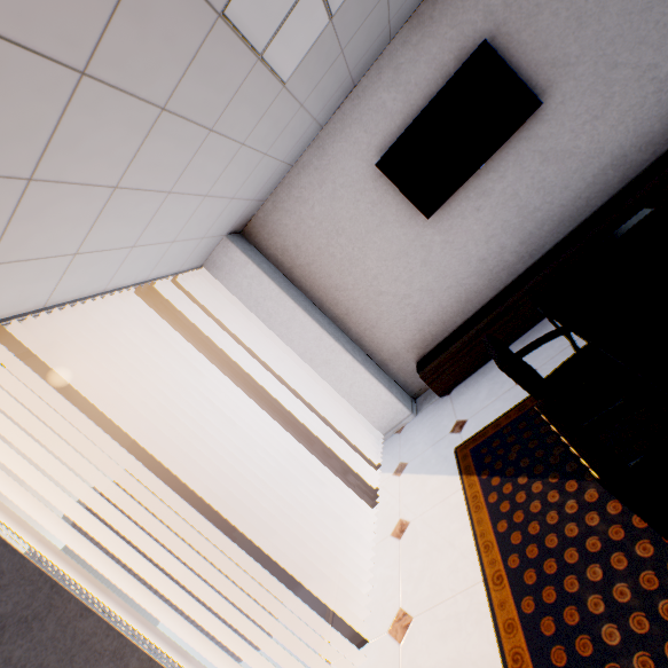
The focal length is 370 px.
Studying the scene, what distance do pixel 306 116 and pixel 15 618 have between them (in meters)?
3.73

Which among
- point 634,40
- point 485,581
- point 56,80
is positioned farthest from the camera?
point 634,40

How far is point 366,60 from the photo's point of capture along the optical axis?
3432mm

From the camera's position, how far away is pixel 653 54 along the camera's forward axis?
3.28 m

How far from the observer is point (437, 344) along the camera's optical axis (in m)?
4.44

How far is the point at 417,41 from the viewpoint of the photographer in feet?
11.6

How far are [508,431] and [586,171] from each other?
2755mm

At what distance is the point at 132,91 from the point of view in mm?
1611

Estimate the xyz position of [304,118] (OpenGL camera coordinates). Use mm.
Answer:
(-271, 1962, -3324)

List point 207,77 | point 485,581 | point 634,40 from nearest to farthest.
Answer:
point 207,77
point 485,581
point 634,40

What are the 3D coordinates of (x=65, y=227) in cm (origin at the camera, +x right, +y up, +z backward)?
(-142, 56, -194)

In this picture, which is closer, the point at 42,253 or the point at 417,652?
the point at 42,253

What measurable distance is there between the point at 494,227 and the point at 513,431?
7.32ft

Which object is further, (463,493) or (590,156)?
(590,156)

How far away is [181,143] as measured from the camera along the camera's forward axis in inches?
85.7

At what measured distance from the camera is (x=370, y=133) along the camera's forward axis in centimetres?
386

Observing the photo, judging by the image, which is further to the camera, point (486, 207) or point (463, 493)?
point (486, 207)

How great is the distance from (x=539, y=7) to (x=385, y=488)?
472 cm

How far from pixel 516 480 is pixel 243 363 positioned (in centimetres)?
305

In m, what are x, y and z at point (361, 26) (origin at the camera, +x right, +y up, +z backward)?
(0.22, 2.41, -2.85)

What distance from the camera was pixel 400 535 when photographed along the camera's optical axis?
295 centimetres

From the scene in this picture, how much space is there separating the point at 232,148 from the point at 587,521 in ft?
10.5

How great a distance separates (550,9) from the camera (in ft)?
10.8
